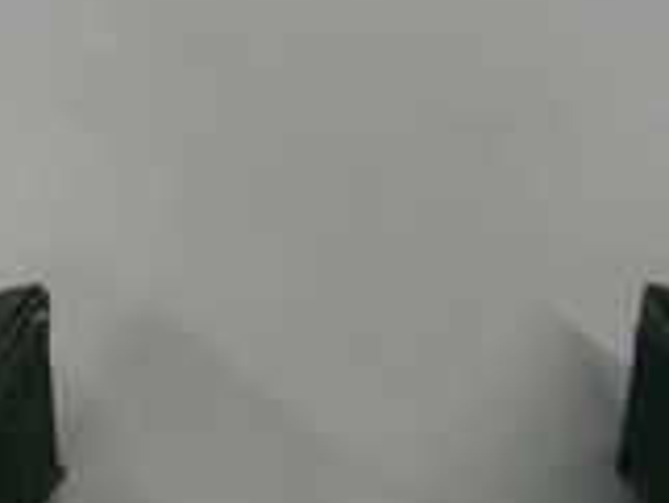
Q1. Please tell me the depth of the point at (384, 338) as seen from the camera. (in centimeters) Just the number.
A1. 11.4

Q2. For this image, determine the depth of the point at (421, 106). (in centimeters) Just the number.
A2. 12.7

Q3. Range to the point at (471, 118)? (in centimeters) Just the number.
A3. 12.6

Q4. From where this photo was taken, how far away is the point at (218, 139)? (in centimeters) Just the number.
A4. 12.3

Q5. How far into the scene is the point at (168, 43), counting from the camera? (in centimeters) Just the number.
A5. 12.8

